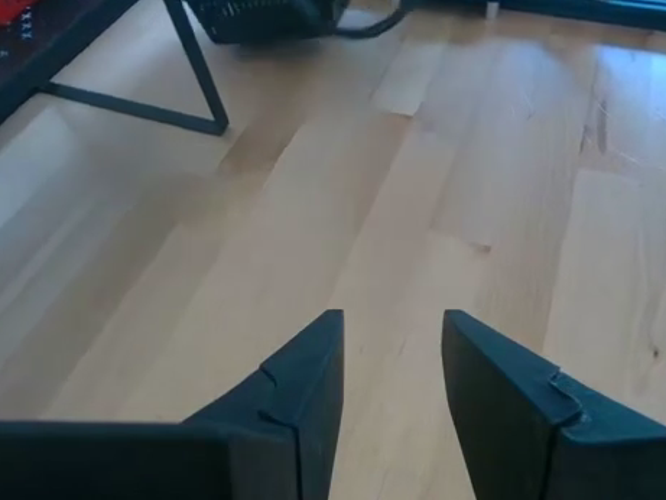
In gripper coordinates, the offset from the fingertips to the black basket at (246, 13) is 11 centimetres to the left, 12 centimetres up and 40 centimetres forward.
